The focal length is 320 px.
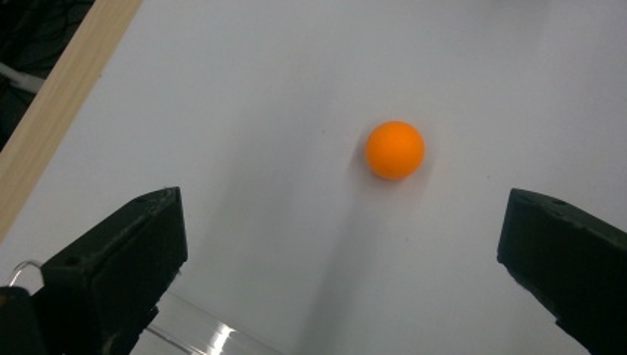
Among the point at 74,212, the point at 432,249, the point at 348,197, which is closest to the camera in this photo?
the point at 432,249

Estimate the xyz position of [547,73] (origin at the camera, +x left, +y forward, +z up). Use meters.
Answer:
(-0.177, 0.241, 0.079)

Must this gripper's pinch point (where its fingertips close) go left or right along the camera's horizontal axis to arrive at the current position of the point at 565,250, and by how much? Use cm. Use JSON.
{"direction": "right", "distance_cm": 4.5}

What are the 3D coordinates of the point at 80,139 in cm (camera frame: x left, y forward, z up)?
(22.7, 31.0, 3.7)

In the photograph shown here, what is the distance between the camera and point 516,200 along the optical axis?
3.19 inches

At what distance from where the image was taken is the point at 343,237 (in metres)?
0.237

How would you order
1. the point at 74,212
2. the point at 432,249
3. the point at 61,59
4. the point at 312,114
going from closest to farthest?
the point at 432,249 → the point at 312,114 → the point at 74,212 → the point at 61,59

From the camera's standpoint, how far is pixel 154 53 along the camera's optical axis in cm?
32.4

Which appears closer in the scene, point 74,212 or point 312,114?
point 312,114

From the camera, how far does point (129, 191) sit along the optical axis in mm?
283

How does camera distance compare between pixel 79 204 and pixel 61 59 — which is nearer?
pixel 79 204

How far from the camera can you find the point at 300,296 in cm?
23.2

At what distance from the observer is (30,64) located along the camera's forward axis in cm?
127.1

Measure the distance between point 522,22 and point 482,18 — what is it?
30 mm

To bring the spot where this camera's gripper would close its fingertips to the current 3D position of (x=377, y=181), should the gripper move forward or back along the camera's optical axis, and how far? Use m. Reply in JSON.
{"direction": "forward", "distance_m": 0.130}

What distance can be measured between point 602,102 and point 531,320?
0.529 ft

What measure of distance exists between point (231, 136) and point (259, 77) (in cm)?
6.1

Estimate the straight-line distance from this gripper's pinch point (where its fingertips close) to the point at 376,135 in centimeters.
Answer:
11.6

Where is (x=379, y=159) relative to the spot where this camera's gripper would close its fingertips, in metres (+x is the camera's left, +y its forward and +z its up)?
(-0.034, 0.101, 0.020)

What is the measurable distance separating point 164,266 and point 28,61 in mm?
1703

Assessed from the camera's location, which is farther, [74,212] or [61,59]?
[61,59]

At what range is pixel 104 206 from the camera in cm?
28.4

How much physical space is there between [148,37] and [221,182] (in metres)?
0.189

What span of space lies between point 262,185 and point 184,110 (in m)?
0.110

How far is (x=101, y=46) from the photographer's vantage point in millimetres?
350

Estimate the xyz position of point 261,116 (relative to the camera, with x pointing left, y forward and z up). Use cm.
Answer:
(4.6, 27.8, 5.3)

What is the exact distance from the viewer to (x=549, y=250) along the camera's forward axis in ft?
0.236
